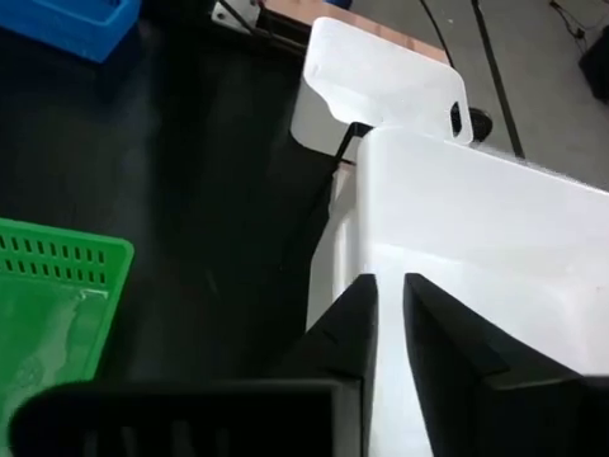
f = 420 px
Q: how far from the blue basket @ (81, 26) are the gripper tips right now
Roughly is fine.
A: The blue basket @ (81, 26) is 42 centimetres away.
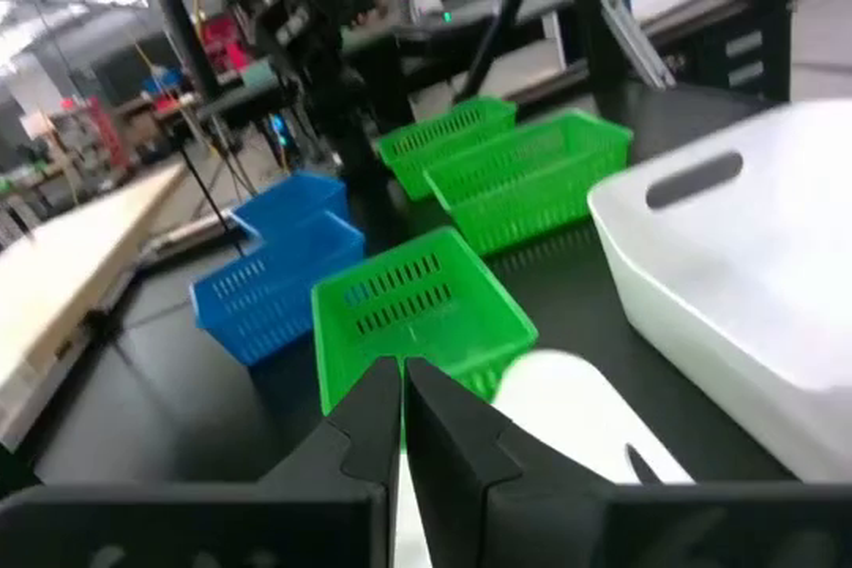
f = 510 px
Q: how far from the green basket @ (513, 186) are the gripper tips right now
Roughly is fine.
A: The green basket @ (513, 186) is 38 centimetres away.
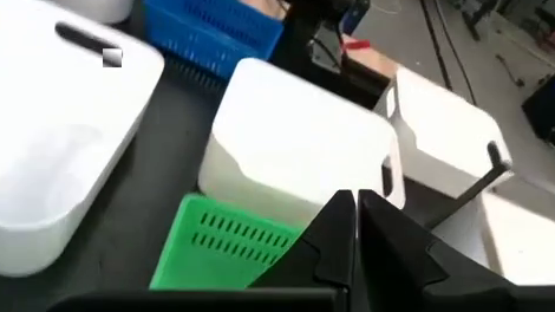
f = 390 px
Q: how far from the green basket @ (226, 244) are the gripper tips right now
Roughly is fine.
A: The green basket @ (226, 244) is 24 centimetres away.
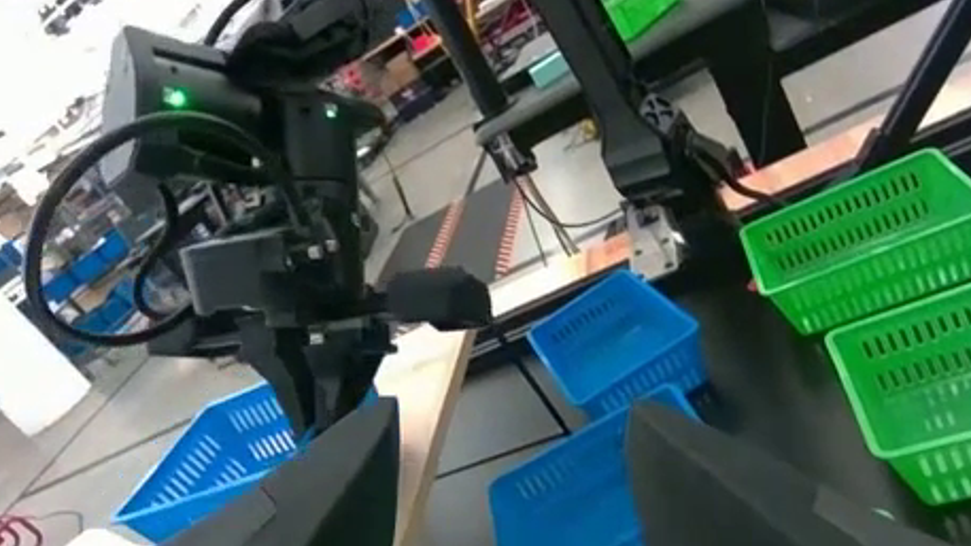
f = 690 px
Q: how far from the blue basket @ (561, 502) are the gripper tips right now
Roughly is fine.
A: The blue basket @ (561, 502) is 44 centimetres away.
